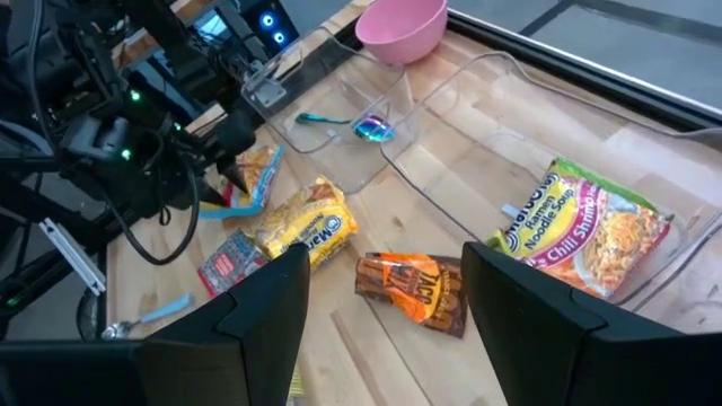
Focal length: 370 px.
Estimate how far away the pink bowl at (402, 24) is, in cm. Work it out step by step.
Real size ≈ 14.3 cm
Edges: (355, 32), (443, 32)
Apparent size = 443 - 355 = 88 px
Depth = focal length × real size / apparent size = 370 × 14.3 / 88 = 60.1 cm
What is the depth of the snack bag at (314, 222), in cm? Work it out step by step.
Real size ≈ 11.0 cm
Edges: (273, 257), (343, 199)
Apparent size = √((343 - 273)² + (257 - 199)²) = 91 px
Depth = focal length × real size / apparent size = 370 × 11.0 / 91 = 44.7 cm
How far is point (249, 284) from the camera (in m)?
0.078
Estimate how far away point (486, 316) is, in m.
0.101
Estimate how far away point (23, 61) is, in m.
0.333
